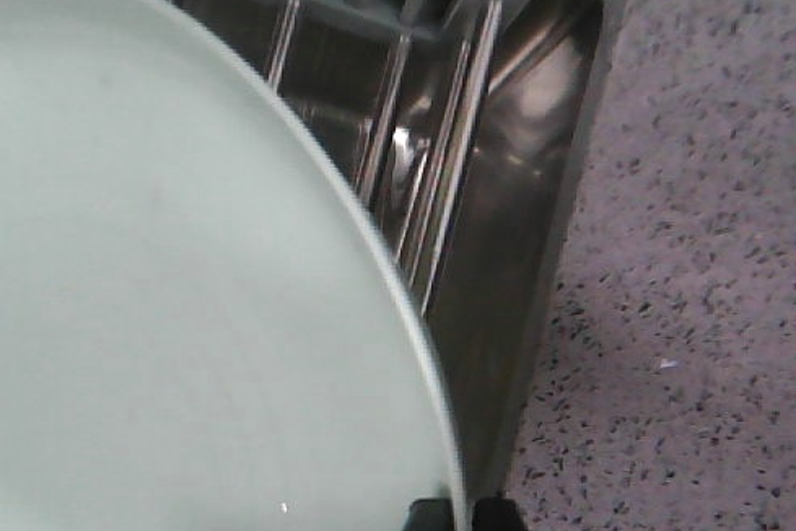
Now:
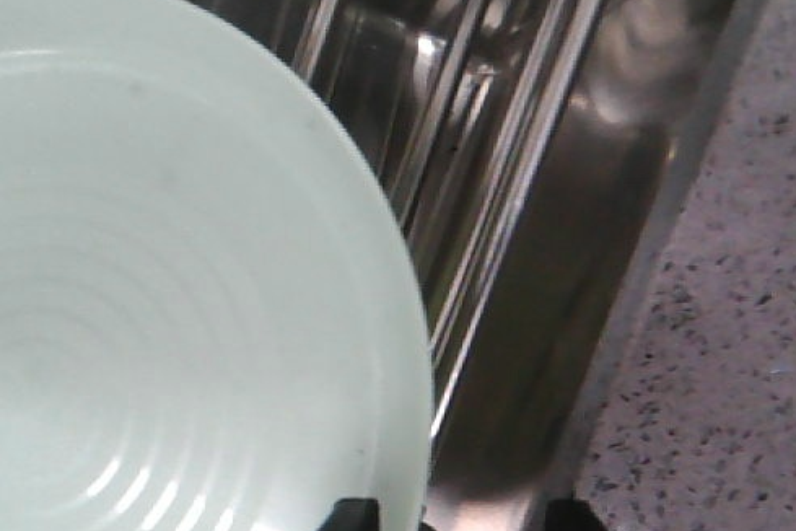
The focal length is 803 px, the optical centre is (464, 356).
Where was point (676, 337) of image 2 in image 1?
[576, 344]
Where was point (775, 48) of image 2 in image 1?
[622, 109]
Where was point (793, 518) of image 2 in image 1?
[701, 491]
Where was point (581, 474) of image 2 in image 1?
[512, 466]
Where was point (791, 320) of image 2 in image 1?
[670, 322]
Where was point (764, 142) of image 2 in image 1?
[623, 181]
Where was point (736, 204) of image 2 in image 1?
[609, 232]
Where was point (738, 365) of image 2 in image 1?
[631, 363]
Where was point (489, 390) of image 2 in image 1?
hidden
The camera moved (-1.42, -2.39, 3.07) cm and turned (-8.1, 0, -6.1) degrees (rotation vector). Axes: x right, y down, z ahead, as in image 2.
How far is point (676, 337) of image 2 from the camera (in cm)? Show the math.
Same point in image 1: (576, 344)
Lens distortion: small
With the camera's turn undone = (576, 344) rotated by (8.1, 0, 6.1) degrees = (584, 242)
Disparity in y = 242 - 337 = -95 px
Pixels from centre = 242 - 356 = -114 px
Depth = (focal length × move down - pixels from centre × move ahead) / disparity = (803 × (-2.39) - (-114) × 3.07) / (-95) = (-1919.17 - (-349.98)) / (-95) = -1569.19 / (-95) = 16.5 cm
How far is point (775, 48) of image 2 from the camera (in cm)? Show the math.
Same point in image 1: (622, 109)
Lens distortion: small
With the camera's turn undone = (622, 109) rotated by (8.1, 0, 6.1) degrees = (664, -2)
Disparity in x = 664 - 775 = -111 px
Pixels from centre = 664 - 464 = 200 px
Depth = (focal length × move right - pixels from centre × move ahead) / disparity = (803 × (-1.42) - 200 × 3.07) / (-111) = (-1140.26 - 614) / (-111) = -1754.26 / (-111) = 15.8 cm
